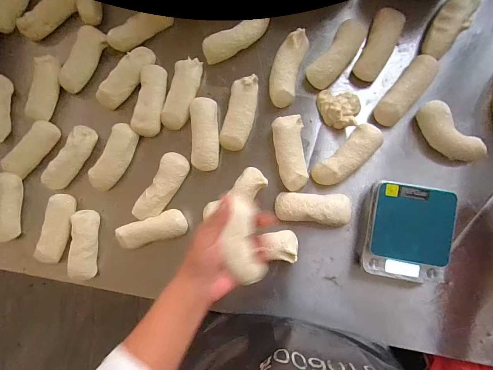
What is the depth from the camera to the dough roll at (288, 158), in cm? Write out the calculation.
Edge pixels: (286, 115), (294, 191)
Physical span across the view ≈ 11.4 cm
Span in pixels = √((294 − 286)² + (191 − 115)²) = 76 px
Focal length ≈ 300 px
Depth = focal length × physical span / span in pixels = 300 × 11.4 / 76 = 45.0 cm
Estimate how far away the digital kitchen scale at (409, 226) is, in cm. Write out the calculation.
Edge pixels: (417, 185), (401, 280)
Physical span across the view ≈ 12.8 cm
Span in pixels = √((417 − 401)² + (280 − 185)²) = 96 px
Depth = focal length × physical span / span in pixels = 300 × 12.8 / 96 = 40.0 cm
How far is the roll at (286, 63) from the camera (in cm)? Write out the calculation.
Edge pixels: (298, 28), (276, 107)
Physical span across the view ≈ 12.3 cm
Span in pixels = √((298 − 276)² + (107 − 28)²) = 82 px
Depth = focal length × physical span / span in pixels = 300 × 12.3 / 82 = 45.0 cm
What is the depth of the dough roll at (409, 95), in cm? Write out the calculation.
Edge pixels: (434, 57), (379, 124)
Physical span across the view ≈ 12.5 cm
Span in pixels = √((434 − 379)² + (124 − 57)²) = 87 px
Depth = focal length × physical span / span in pixels = 300 × 12.5 / 87 = 43.1 cm
